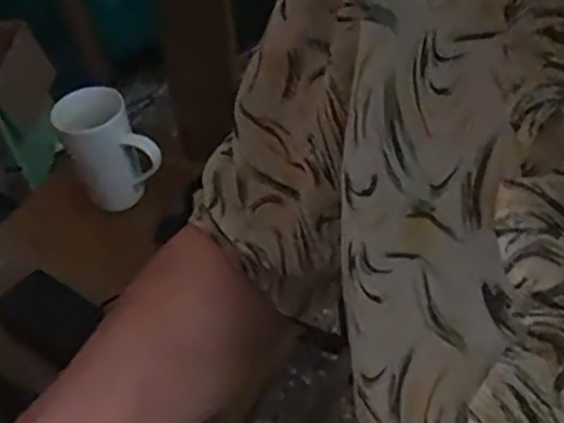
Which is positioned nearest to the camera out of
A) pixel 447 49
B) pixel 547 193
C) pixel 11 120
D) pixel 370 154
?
pixel 547 193

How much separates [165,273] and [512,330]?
0.669ft

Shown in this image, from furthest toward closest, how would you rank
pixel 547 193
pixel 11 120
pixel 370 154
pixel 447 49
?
pixel 11 120
pixel 370 154
pixel 447 49
pixel 547 193

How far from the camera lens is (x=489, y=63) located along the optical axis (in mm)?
244

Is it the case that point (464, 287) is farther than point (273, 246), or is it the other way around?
point (273, 246)

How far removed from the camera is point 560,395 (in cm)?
22.5

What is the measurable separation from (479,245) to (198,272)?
18.8cm

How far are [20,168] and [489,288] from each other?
1.459 meters

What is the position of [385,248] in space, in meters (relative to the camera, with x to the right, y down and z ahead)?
(0.040, 0.014, 0.281)

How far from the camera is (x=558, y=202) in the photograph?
0.215 meters

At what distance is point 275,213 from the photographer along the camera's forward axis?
381mm

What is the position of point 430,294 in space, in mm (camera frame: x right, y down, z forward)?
(55, 31, 267)

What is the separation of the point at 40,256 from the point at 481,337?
0.705 m

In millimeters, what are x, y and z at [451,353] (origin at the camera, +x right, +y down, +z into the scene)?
(61, 51, 258)

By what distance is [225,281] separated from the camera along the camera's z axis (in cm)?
40.3

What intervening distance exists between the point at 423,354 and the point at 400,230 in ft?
0.156

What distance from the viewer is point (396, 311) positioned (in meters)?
0.279

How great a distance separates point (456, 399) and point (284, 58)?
16.5cm

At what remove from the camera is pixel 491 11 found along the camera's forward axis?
0.805 feet

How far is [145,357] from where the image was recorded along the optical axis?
13.56 inches

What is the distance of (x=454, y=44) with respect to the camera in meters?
0.251

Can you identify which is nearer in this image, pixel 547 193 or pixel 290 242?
pixel 547 193

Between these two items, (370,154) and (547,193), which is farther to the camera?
(370,154)
